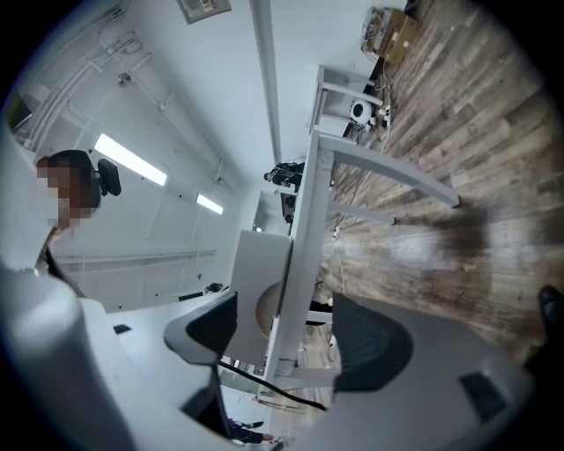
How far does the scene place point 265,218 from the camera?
6837 mm

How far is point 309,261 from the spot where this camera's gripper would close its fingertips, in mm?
224

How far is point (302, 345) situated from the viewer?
2174 millimetres

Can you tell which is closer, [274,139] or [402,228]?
[402,228]

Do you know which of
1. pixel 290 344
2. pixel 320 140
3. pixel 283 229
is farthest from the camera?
pixel 283 229

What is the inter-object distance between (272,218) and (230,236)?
106.84 inches

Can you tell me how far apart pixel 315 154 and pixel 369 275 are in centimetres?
116.9

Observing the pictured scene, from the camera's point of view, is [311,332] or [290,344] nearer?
[290,344]

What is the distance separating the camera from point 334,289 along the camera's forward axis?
168.3 cm

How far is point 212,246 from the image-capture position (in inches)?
175.42

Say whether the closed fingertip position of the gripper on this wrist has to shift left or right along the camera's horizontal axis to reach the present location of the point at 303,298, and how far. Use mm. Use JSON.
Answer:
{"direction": "right", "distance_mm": 57}

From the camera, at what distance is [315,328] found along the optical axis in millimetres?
1853

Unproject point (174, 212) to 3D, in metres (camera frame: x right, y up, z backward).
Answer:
(-2.497, 0.349, -2.567)

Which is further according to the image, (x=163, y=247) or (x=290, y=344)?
(x=163, y=247)

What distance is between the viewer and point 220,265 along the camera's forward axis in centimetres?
452.8

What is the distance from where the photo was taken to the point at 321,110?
1.293 m

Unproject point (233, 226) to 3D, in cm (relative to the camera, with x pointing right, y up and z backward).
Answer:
(-179.8, 3.6, -469.1)

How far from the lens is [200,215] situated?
136.49 inches

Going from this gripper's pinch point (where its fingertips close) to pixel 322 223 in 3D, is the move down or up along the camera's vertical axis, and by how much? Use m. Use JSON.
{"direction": "up", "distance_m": 0.065}

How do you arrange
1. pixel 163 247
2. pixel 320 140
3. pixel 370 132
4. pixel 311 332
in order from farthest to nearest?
pixel 163 247 → pixel 311 332 → pixel 370 132 → pixel 320 140

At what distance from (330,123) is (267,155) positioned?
166.5cm

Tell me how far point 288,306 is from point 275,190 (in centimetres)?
490.4

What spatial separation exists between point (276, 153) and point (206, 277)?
4.738 metres

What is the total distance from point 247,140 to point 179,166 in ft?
5.178

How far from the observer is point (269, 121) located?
202.9cm

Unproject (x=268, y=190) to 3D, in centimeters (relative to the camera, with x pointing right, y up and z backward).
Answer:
(-56.4, 140.7, -491.4)

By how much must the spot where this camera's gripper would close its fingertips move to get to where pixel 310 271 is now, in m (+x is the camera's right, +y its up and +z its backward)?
(0.074, -0.054, -0.206)
